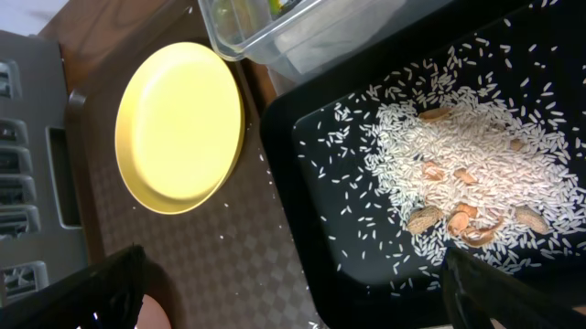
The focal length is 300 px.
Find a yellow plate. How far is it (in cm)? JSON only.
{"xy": [179, 122], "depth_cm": 33.1}
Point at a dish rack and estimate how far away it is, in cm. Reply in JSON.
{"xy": [43, 256], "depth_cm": 34.9}
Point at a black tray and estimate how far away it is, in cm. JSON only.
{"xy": [357, 304], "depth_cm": 23.8}
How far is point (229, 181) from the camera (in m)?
0.301
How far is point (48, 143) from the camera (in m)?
0.401
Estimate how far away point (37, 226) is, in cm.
35.6
